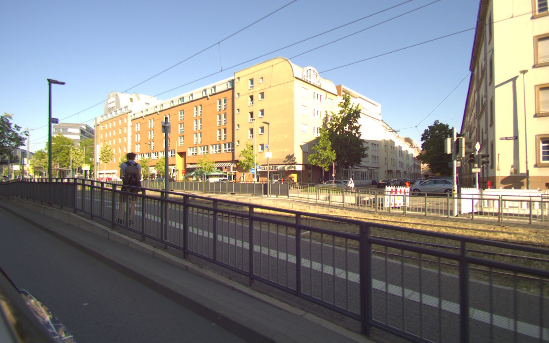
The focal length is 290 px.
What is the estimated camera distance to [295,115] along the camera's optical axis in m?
41.8

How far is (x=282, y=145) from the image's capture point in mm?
42817

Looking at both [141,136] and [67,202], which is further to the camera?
[141,136]

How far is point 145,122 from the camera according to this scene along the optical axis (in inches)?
2919

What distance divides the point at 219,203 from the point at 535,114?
821 inches

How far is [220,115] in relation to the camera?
5356 cm

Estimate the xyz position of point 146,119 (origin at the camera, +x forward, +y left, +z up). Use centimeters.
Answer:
(7382, 3201, 1295)

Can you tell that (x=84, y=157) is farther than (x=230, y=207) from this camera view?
Yes

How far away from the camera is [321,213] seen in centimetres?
1208

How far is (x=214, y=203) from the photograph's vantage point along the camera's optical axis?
55.4 feet

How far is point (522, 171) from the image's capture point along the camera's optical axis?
738 inches

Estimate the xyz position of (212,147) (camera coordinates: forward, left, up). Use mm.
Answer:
(56436, 11446, 4479)

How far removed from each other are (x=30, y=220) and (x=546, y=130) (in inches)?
1059

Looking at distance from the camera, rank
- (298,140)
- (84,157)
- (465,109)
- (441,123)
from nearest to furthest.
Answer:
(298,140) → (84,157) → (441,123) → (465,109)

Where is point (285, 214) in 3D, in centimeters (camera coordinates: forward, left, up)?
(1186, -64, -178)

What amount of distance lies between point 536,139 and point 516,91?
331cm

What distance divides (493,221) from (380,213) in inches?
144

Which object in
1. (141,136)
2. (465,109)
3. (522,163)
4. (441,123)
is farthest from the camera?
(141,136)

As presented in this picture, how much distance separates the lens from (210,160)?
46.7 metres

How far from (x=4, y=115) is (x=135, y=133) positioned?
5975cm

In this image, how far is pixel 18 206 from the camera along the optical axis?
1316cm

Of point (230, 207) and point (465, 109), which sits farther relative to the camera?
point (465, 109)

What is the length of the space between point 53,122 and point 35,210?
3319 millimetres
